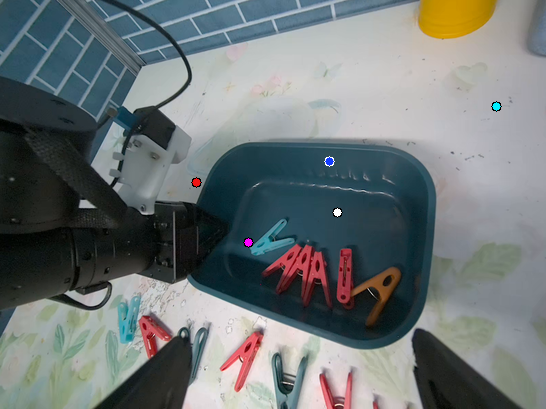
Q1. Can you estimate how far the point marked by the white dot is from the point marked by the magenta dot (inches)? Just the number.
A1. 4.8

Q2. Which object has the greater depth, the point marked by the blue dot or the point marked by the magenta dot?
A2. point marked by the magenta dot

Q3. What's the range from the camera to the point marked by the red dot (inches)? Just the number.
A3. 16.0

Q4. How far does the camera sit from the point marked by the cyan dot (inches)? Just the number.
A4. 9.6

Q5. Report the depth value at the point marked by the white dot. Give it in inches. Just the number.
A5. 10.8

